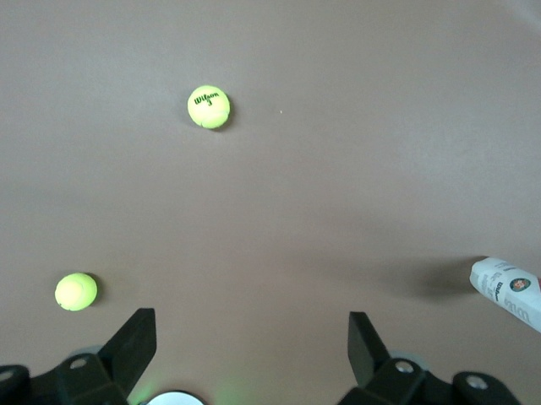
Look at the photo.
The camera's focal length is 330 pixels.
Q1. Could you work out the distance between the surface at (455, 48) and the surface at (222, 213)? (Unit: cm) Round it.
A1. 50 cm

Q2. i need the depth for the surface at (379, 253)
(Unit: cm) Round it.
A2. 62 cm

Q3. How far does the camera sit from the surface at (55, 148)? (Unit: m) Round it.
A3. 0.59 m

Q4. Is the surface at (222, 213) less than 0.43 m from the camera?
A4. no

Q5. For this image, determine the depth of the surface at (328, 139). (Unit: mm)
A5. 589 mm

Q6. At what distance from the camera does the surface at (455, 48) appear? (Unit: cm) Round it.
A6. 56 cm

